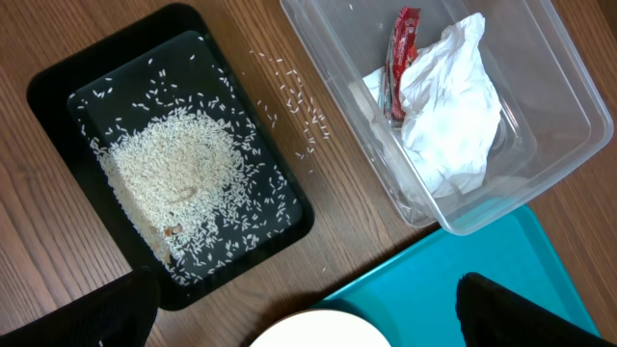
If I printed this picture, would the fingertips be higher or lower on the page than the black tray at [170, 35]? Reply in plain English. In the picture, the fingertips appear lower than the black tray at [170, 35].
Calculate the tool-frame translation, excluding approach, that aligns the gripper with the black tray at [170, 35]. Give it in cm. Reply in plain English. Shift 15.4 centimeters left and 6.0 centimeters up.
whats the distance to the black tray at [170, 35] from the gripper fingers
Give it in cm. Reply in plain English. Distance is 34.4 centimeters.
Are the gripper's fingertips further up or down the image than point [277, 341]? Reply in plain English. In the image, the gripper's fingertips appear further up.
